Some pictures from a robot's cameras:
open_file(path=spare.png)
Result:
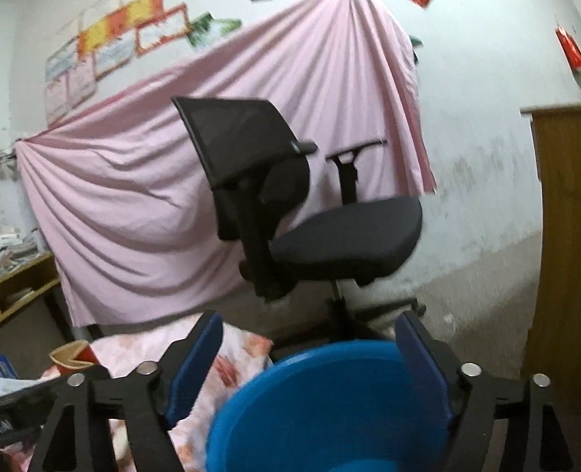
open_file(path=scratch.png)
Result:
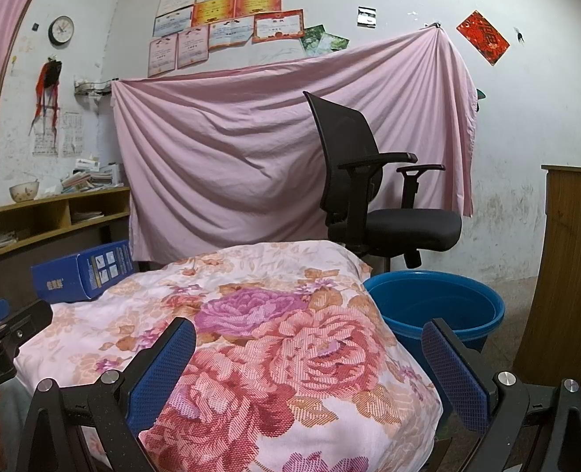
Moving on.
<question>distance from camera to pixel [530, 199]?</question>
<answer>119.4 cm</answer>
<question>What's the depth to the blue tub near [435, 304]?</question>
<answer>50.3 cm</answer>
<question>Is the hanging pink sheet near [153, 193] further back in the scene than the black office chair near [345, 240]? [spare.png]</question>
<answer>Yes</answer>
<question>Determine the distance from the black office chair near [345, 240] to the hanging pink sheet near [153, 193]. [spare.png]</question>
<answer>82.2 cm</answer>
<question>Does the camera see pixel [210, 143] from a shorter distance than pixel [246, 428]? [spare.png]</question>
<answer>No</answer>
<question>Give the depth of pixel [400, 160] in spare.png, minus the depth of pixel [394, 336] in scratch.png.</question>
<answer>70.0 cm</answer>
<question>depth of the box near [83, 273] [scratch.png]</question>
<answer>33.2 cm</answer>
